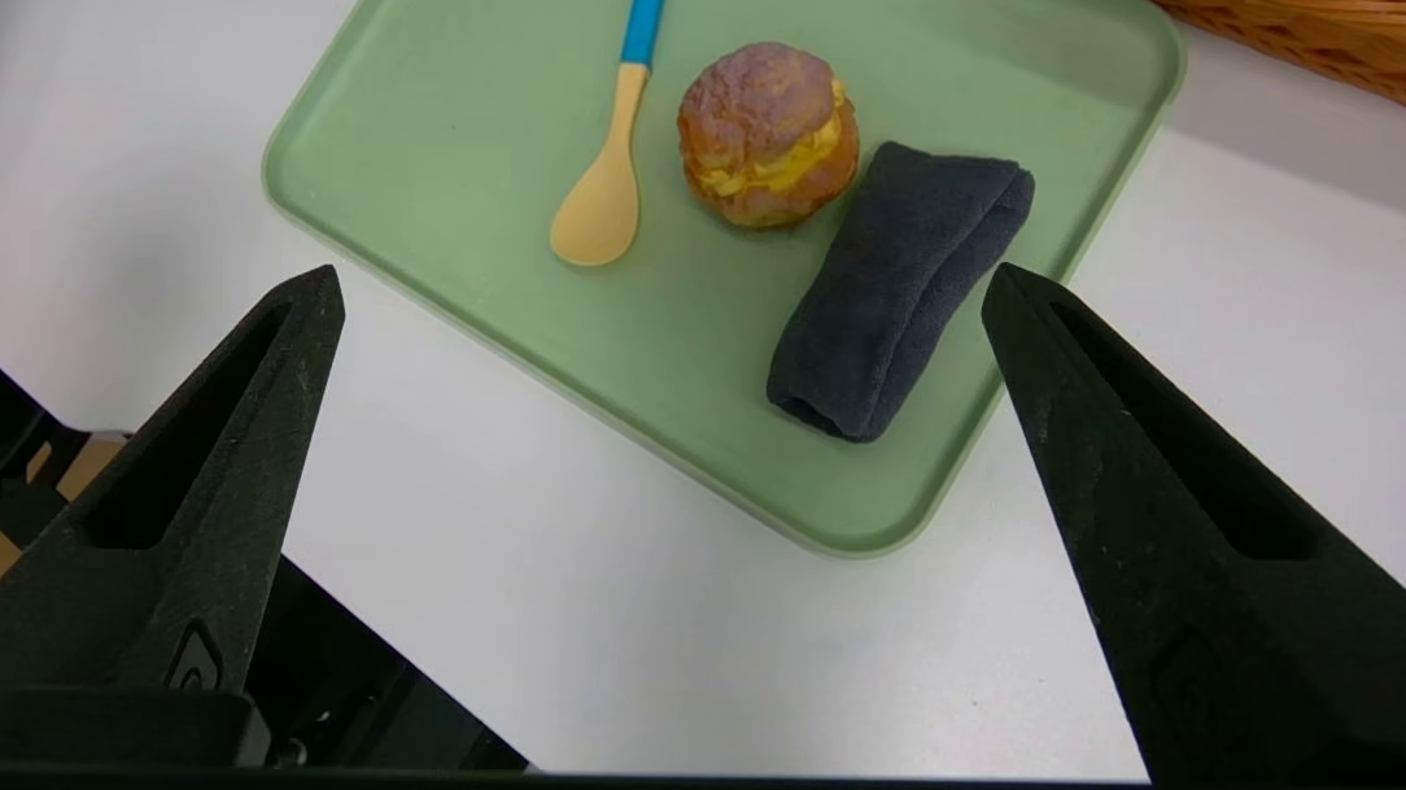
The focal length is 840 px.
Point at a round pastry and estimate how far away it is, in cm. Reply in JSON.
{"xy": [768, 123], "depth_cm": 33.7}
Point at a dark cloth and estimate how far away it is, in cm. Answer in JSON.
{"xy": [941, 208], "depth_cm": 31.9}
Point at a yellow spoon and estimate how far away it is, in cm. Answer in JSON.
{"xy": [595, 223], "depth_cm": 40.4}
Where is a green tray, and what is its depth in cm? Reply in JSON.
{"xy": [999, 59], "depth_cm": 37.3}
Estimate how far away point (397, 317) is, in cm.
42.9
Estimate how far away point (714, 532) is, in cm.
36.1
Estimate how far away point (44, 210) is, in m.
0.516
